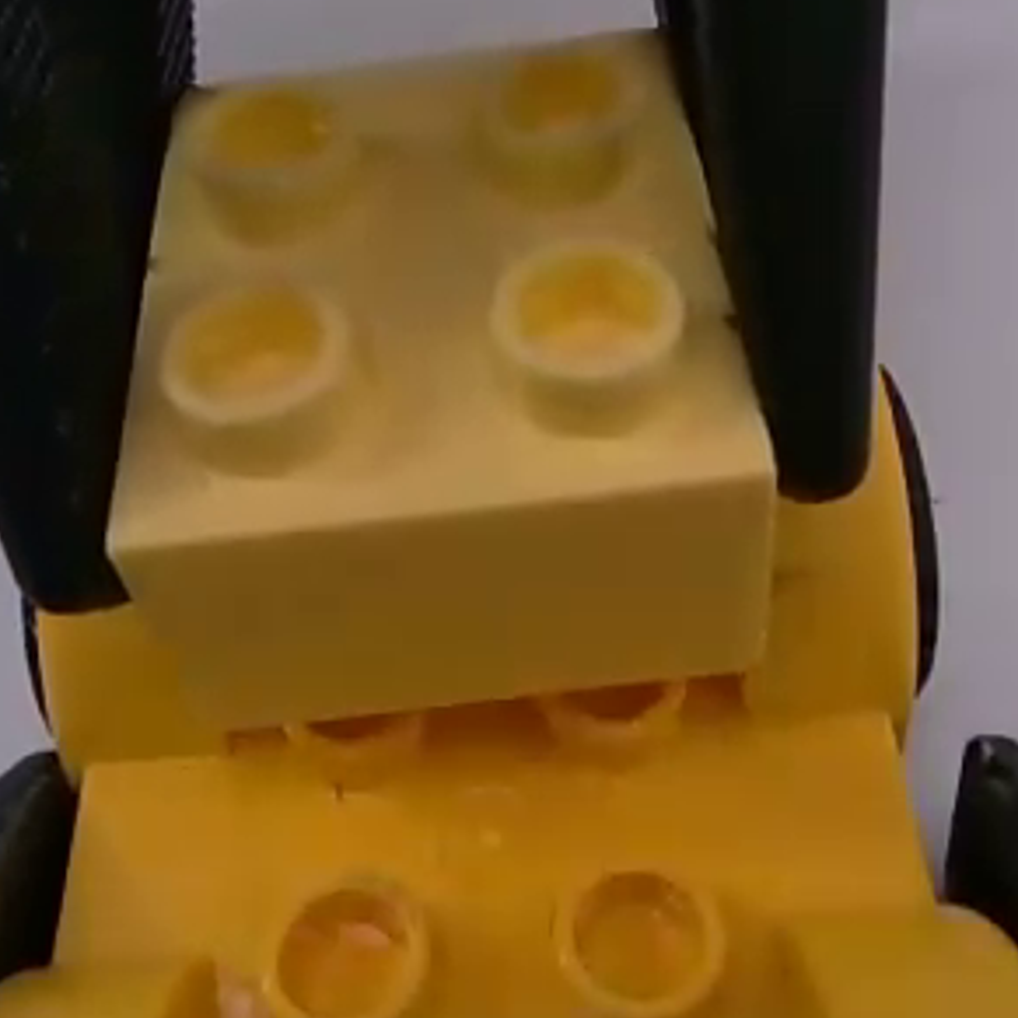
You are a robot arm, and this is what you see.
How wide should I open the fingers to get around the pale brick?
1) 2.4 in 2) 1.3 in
2
